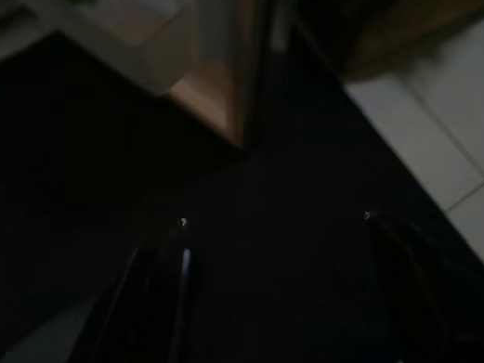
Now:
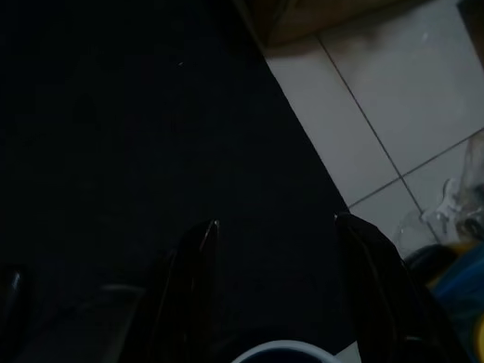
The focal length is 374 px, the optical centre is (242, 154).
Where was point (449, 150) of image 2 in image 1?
out of view
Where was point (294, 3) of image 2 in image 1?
[389, 25]
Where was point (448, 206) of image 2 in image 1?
out of view
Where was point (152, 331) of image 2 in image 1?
on the gripper
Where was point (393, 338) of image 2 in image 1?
on the gripper
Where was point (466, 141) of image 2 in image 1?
out of view
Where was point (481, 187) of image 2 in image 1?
out of view
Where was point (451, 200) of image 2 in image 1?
out of view
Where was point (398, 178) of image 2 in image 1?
out of view
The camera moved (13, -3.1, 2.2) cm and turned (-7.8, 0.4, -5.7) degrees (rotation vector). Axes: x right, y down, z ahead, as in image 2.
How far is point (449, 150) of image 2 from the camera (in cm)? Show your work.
Match in image 1: out of view, so can't triangulate
Estimated depth ≈ 51.9 cm
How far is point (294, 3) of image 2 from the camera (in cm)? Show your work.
Match in image 1: (389, 25)
Lens distortion: small
Corrected for the turn = (389, 25) rotated by (7.8, -0.4, 5.7) degrees = (409, -18)
Disparity in x = 409 - 294 = 115 px
Pixels from centre = 409 - 242 = 167 px
Depth = (focal length · move right - pixels from centre · move ahead) / disparity = (374 · 13 - 167 · 2.2) / 115 = (4862 - 367.4) / 115 = 4494.6 / 115 = 39.1 cm
